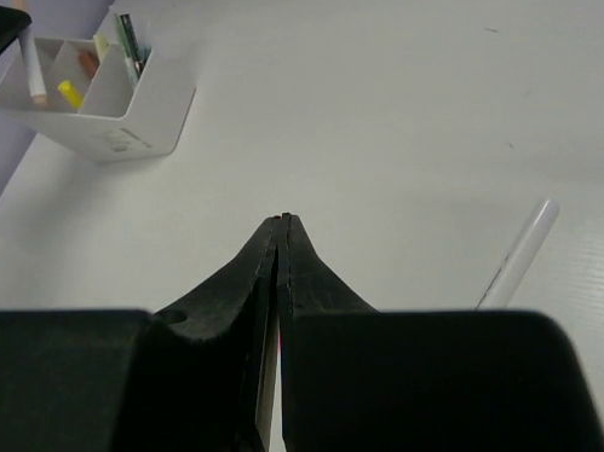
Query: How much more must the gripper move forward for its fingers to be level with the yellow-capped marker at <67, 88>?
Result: 28 centimeters
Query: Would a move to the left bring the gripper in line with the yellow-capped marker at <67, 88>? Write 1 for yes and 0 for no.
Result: 1
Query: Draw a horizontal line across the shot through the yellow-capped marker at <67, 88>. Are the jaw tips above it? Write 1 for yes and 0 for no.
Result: 0
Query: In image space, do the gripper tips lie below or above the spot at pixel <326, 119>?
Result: below
